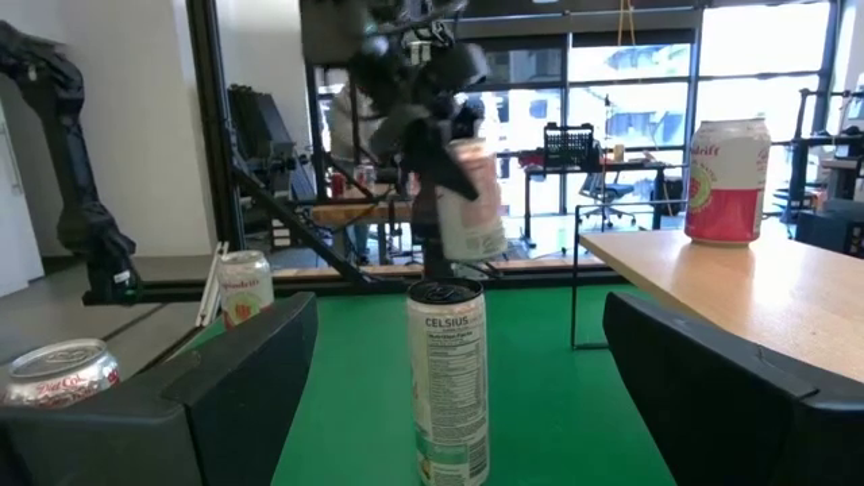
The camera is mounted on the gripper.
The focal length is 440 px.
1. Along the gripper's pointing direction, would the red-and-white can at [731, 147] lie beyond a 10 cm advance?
yes
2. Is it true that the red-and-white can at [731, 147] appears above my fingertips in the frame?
yes
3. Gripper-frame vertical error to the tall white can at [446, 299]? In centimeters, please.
7.4 cm down
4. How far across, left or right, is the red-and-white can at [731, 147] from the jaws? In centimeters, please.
26.5 cm to the right
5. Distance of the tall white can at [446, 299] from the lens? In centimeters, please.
about 27.5 cm
